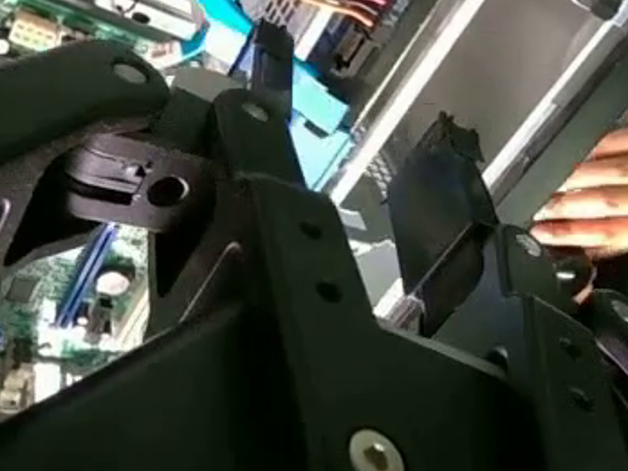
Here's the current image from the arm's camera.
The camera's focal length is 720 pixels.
> How far does the camera sit from pixel <300, 282>? Measure in inches.
About 3.2 in from the camera.
> Pixel <51, 26> and pixel <118, 235>: which is further from the camera?
Pixel <118, 235> is further away.
> Along the viewing direction, how far away is pixel <527, 197>? Measure in inches.
The depth is 10.0 in.
> I'm wondering how far pixel <457, 264> is from pixel <527, 197>. Measure in inches.
Looks like 5.4 in.
> I want to know how far pixel <457, 264> is from the camera. Measure in inches.
The camera is 5.1 in from pixel <457, 264>.
> Give the depth of pixel <506, 338> relative to the camera. Measure in inches.
It's roughly 3.9 in from the lens.
> For this image, determine the depth of pixel <556, 36>. Measure in inches.
That's 9.9 in.
> How much distance lies between pixel <556, 36> and pixel <506, 338>, point to point? Measure in inches.
About 7.3 in apart.
